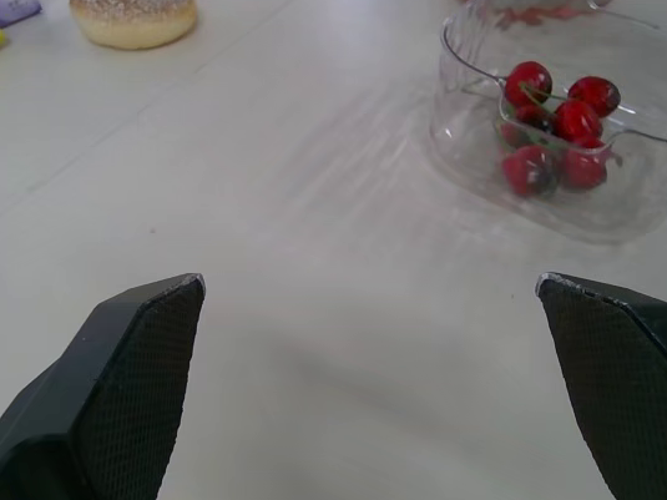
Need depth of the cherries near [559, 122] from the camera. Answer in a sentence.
The distance between the lens and the cherries near [559, 122] is 0.300 m.
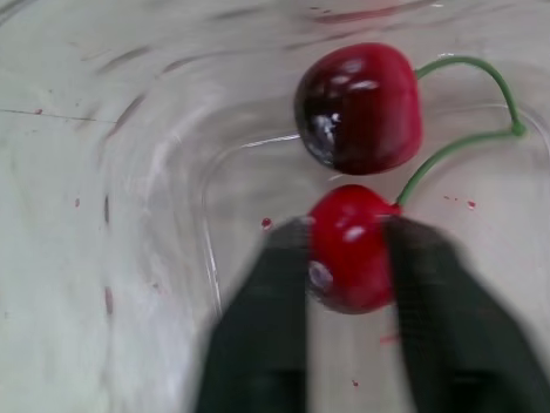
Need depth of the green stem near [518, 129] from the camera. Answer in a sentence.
The distance between the lens and the green stem near [518, 129] is 0.117 m.
